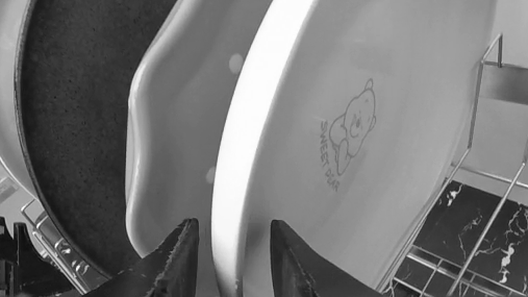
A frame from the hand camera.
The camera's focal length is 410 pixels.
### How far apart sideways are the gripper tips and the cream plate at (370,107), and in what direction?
right: 0.062 meters

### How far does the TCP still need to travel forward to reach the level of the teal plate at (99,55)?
0.063 meters

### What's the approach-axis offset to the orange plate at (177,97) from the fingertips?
0.028 meters

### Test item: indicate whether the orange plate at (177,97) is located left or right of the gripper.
left

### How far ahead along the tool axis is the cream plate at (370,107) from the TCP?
0.062 meters

